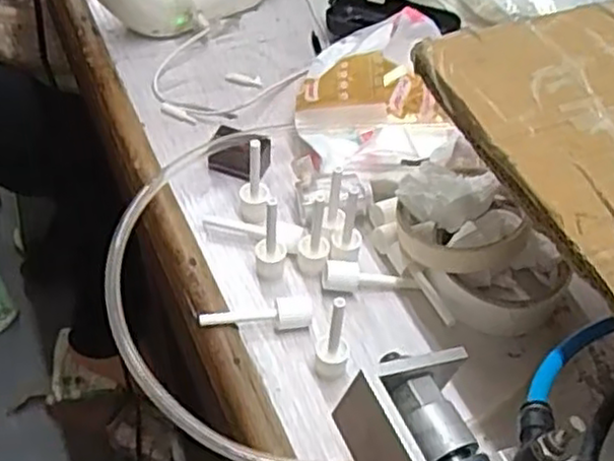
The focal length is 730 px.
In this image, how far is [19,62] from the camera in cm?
96.8

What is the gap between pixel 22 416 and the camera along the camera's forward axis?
1.153 m

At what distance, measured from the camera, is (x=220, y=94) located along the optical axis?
58.3cm

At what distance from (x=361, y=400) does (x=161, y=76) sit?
13.84 inches

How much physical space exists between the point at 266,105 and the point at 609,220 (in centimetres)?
31.7

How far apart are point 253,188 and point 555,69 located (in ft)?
0.665

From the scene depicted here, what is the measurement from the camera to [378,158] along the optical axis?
1.607 feet

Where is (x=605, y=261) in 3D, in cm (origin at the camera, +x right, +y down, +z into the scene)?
(12.4, 1.3, 30.1)

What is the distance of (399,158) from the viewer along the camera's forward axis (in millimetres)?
486

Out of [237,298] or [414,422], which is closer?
[414,422]

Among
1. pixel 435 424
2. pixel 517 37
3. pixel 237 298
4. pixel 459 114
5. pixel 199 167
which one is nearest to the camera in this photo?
pixel 435 424

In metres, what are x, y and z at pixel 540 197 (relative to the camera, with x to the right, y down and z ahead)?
(0.105, -0.015, 0.327)

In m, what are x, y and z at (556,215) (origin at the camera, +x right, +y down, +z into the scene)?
(0.109, -0.006, 0.317)

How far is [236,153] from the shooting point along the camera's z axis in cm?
50.0

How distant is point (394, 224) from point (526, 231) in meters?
0.085

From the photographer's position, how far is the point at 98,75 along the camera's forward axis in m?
0.573

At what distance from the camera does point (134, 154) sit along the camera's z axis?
0.513m

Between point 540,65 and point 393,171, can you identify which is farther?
point 393,171

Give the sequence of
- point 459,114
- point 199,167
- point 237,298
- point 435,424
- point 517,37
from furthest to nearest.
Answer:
point 199,167, point 237,298, point 517,37, point 459,114, point 435,424

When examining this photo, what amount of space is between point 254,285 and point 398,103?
0.184 metres

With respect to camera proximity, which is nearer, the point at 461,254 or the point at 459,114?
the point at 459,114

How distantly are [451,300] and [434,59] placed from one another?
144 millimetres

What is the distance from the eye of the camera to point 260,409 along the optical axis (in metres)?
0.396
